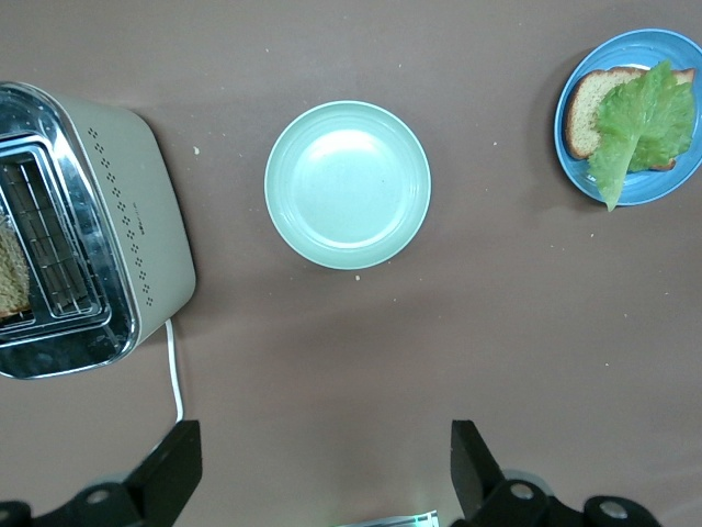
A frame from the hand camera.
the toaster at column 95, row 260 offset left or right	21.0 centimetres left
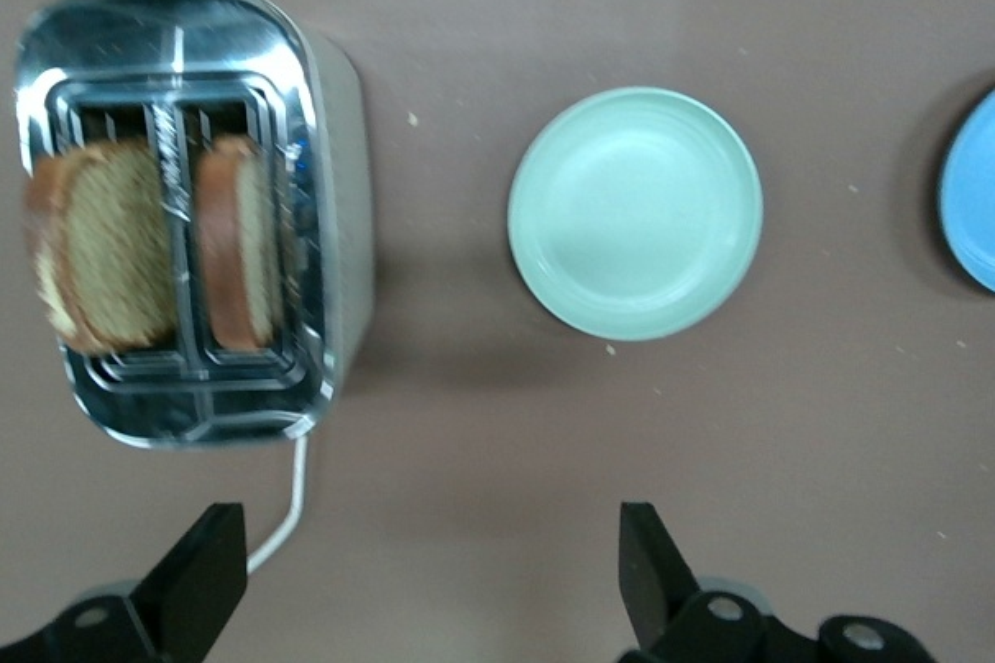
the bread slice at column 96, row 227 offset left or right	17.4 centimetres left
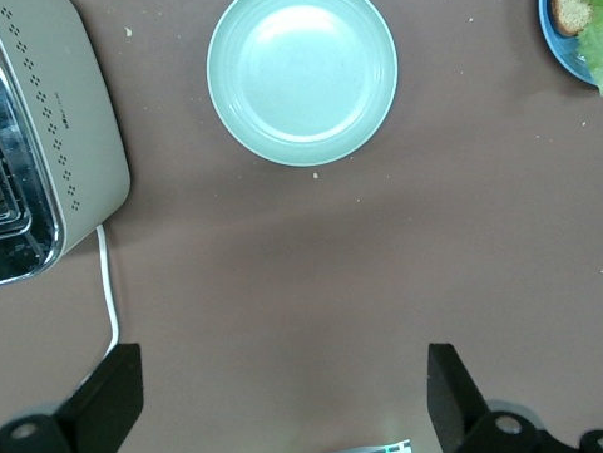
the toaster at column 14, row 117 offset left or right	21.3 centimetres left
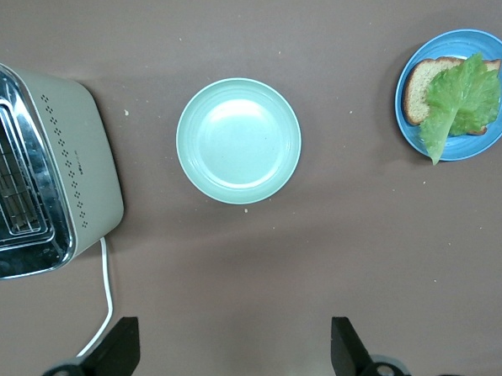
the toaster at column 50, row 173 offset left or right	22.5 centimetres left
